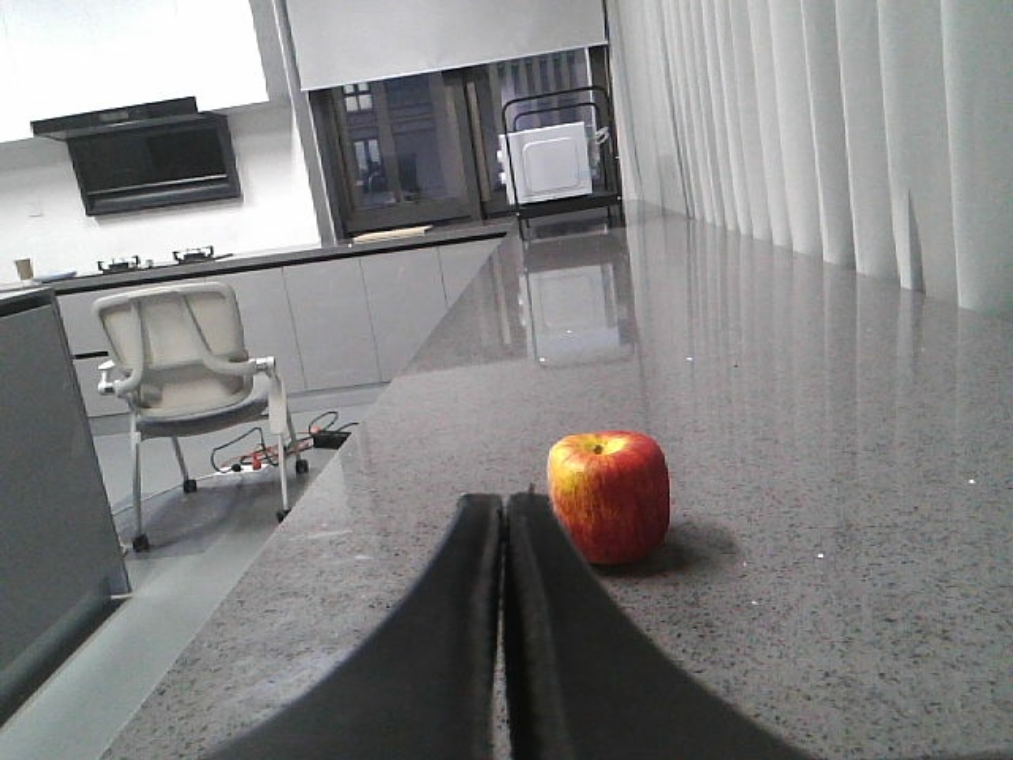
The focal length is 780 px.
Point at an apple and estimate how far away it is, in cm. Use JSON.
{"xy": [610, 474], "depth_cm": 39.3}
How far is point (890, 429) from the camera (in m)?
0.550
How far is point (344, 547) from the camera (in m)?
0.491
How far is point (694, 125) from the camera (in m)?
2.322
